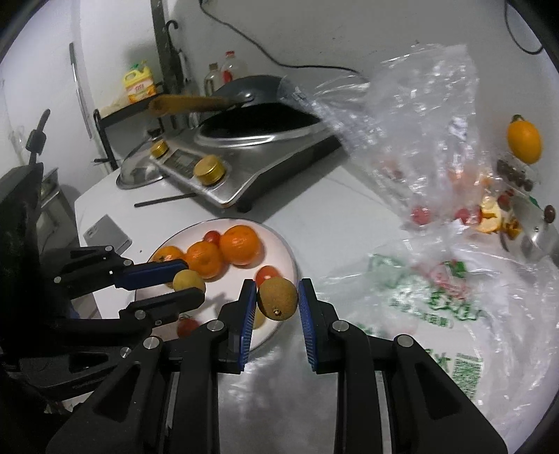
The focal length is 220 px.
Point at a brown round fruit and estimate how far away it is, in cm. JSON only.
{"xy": [278, 297], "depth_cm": 11.4}
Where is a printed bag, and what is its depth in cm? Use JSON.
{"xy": [437, 297], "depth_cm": 18.2}
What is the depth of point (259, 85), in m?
0.395
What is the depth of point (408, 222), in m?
0.267
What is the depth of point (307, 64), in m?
0.497
